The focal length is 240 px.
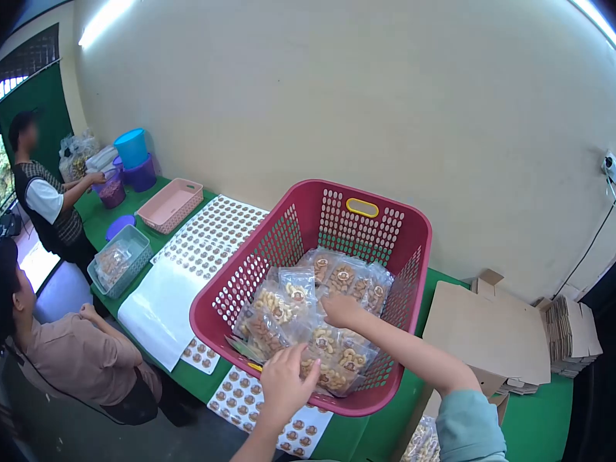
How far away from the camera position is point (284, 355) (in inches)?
13.54

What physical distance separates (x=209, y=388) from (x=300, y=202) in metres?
0.64

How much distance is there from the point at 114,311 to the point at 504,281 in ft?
5.27

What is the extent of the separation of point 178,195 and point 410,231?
115.8 centimetres

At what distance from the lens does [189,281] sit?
81.4 cm

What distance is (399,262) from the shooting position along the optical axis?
72.5cm

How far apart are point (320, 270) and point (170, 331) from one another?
55.2cm

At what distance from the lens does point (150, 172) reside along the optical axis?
1272 millimetres

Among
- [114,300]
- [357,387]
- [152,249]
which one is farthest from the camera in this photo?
[152,249]

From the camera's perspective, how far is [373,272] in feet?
2.39

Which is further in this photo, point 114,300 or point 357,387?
point 114,300

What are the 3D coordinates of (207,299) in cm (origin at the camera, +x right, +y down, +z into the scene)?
(-21.7, 14.5, 46.0)

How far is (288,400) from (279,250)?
1.588ft

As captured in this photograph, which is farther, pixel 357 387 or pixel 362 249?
pixel 362 249

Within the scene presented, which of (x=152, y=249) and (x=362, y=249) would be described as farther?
(x=152, y=249)

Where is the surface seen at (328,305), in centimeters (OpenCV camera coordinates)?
(4.2, 15.5, 47.6)

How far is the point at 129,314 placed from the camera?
656 millimetres

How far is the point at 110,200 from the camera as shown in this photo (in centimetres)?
109.9

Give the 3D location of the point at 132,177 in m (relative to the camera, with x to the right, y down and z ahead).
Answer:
(-1.151, -0.354, 1.205)

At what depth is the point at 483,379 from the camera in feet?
1.64

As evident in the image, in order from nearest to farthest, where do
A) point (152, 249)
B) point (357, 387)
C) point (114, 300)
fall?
point (357, 387) < point (114, 300) < point (152, 249)

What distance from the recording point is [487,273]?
2.462 feet

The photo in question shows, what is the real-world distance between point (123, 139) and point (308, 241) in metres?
1.26
